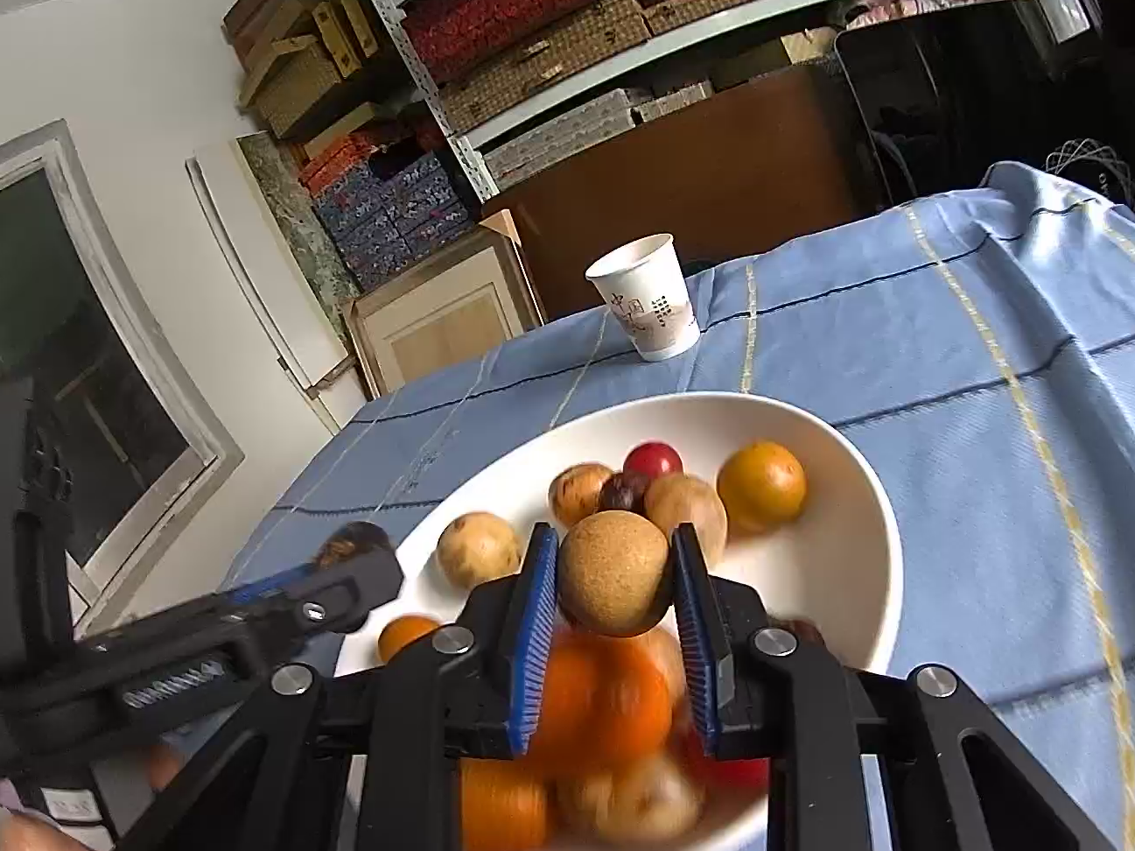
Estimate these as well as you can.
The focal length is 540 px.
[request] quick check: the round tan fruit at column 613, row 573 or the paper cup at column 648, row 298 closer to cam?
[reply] the round tan fruit
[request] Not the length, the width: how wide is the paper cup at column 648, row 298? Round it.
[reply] 6 centimeters
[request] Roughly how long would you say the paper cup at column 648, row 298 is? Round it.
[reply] 10 centimeters
